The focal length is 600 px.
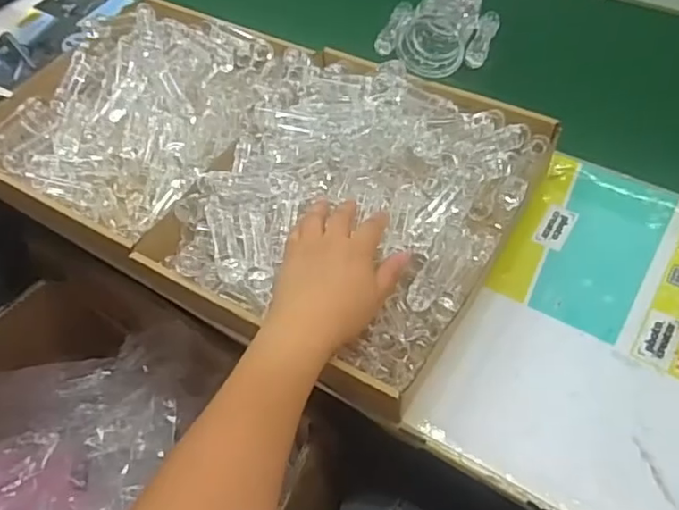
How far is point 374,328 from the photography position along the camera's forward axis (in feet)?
1.579

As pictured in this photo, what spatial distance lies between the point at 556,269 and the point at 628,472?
0.181 m

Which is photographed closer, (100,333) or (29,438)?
(29,438)

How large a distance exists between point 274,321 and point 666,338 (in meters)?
0.322

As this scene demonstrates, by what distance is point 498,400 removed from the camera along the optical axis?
482mm

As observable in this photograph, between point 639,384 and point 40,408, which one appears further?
point 40,408

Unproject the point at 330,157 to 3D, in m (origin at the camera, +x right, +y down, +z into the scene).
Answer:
(-0.009, -0.093, 0.577)

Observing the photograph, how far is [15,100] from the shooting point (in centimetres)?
67.3

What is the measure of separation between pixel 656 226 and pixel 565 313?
0.134 m

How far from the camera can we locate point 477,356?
0.499 metres

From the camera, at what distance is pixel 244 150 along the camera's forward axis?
574mm

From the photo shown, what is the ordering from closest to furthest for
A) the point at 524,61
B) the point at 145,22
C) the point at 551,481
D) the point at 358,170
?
the point at 551,481, the point at 358,170, the point at 145,22, the point at 524,61

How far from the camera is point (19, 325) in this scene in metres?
0.739

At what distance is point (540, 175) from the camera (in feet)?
1.919

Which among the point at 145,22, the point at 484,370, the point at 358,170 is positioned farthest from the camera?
the point at 145,22

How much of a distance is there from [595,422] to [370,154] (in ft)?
0.995

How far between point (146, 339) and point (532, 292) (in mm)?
432

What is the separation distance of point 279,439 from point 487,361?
190 millimetres

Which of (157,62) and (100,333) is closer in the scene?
(157,62)

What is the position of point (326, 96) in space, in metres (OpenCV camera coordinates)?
(-0.013, -0.164, 0.622)

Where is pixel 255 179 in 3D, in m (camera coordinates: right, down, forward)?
(-0.077, -0.069, 0.554)

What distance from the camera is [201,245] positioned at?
550mm

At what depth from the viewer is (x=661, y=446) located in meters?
0.443
